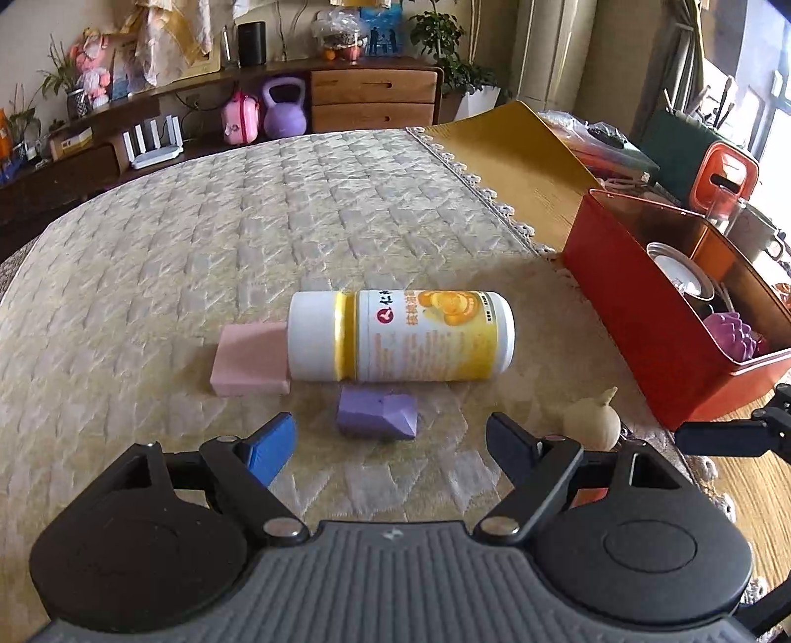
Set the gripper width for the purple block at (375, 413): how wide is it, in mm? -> 24 mm.
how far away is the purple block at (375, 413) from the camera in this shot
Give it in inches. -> 6.4 in.
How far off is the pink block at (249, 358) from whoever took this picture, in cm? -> 18.6 cm.
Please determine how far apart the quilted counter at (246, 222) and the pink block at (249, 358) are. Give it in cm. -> 16.1 cm.
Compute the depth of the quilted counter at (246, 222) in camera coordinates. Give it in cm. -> 29.5 cm.
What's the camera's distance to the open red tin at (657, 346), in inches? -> 7.1 in.
